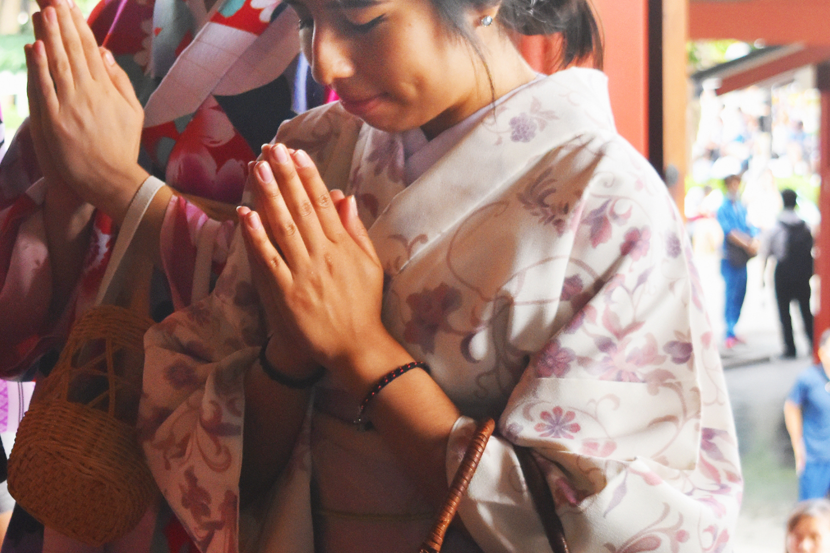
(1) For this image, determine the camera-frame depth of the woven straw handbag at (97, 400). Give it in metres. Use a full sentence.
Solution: The woven straw handbag at (97, 400) sits 1.952 metres from the camera.
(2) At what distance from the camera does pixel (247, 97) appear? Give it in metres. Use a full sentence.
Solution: Pixel (247, 97) sits 2.085 metres from the camera.
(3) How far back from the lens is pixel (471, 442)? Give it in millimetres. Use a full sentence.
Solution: The depth of pixel (471, 442) is 1721 millimetres.
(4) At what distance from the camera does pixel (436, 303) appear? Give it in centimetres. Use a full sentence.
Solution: Pixel (436, 303) sits 180.0 centimetres from the camera.
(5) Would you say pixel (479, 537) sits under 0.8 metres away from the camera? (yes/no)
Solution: no
